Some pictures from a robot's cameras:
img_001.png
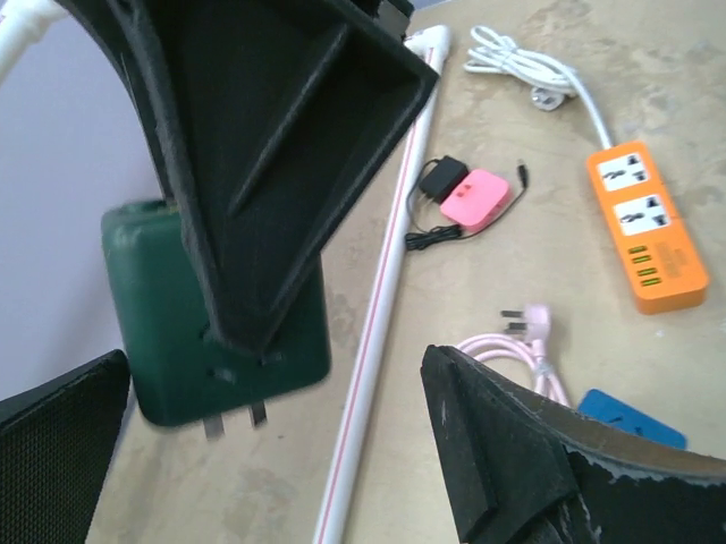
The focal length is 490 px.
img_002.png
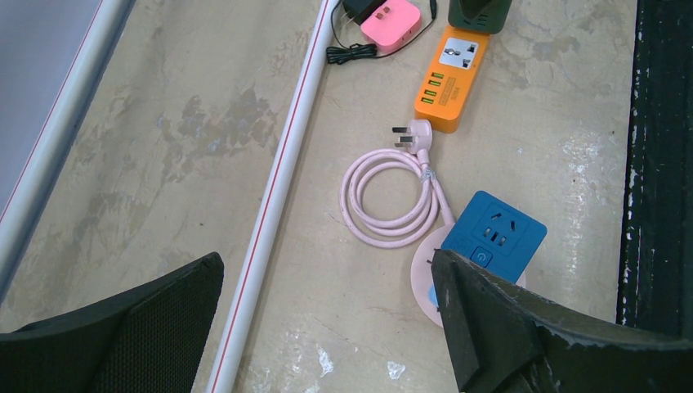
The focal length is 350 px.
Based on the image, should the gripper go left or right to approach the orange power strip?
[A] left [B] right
[B]
